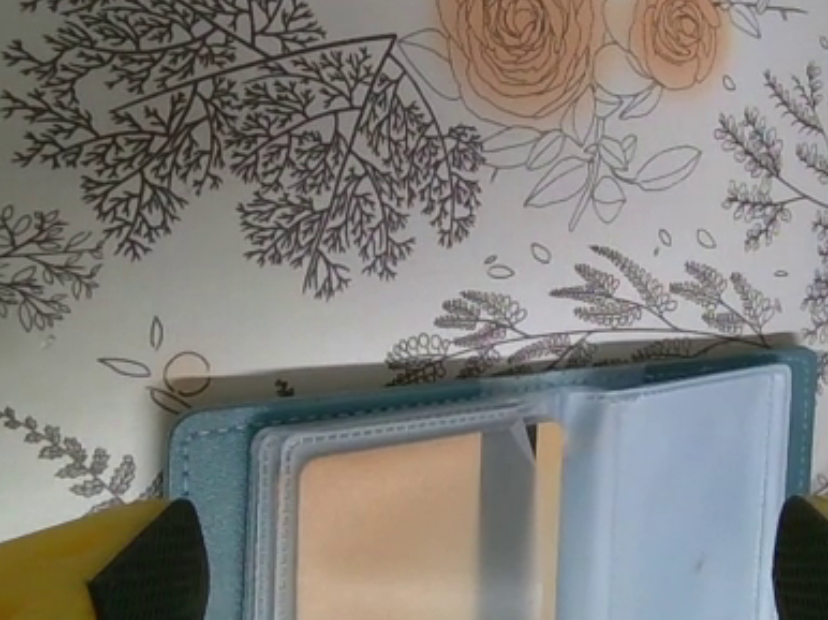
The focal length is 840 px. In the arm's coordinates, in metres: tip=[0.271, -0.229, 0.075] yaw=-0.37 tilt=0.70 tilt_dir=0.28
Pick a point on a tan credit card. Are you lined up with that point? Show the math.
Tan credit card: pixel (391, 576)
Going straight down, the gripper lands at: (317, 432)
Error right in the picture ≈ 0.014 m
Error up in the picture ≈ -0.028 m
Picture right, in the arm's axes = (cos(yaw), sin(yaw)) = (cos(-0.37), sin(-0.37)) = (0.932, -0.362)
Picture up, in the arm's axes = (-sin(yaw), cos(yaw)) = (0.362, 0.932)
Move = error right · picture right + error up · picture up = 0.014 · (0.932, -0.362) + (-0.028) · (0.362, 0.932) = (0.003, -0.031) m
New position = tip + move = (0.271, -0.229) + (0.003, -0.031) = (0.274, -0.260) m
Distance to move = √(0.003² + (-0.031)²) = 0.031 m
Lined up (within 0.02 m)? 0.031 ≥ 0.02, so no
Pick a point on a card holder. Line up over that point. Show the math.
Card holder: pixel (488, 554)
Going straight down, the gripper lands at: (317, 432)
Error right in the picture ≈ 0.034 m
Error up in the picture ≈ -0.030 m
Picture right, in the arm's axes = (cos(yaw), sin(yaw)) = (cos(-0.37), sin(-0.37)) = (0.932, -0.362)
Picture up, in the arm's axes = (-sin(yaw), cos(yaw)) = (0.362, 0.932)
Move = error right · picture right + error up · picture up = 0.034 · (0.932, -0.362) + (-0.030) · (0.362, 0.932) = (0.021, -0.040) m
New position = tip + move = (0.271, -0.229) + (0.021, -0.040) = (0.292, -0.269) m
Distance to move = √(0.021² + (-0.040)²) = 0.045 m
Lined up before the move (within 0.02 m)? 0.045 ≥ 0.02, so no
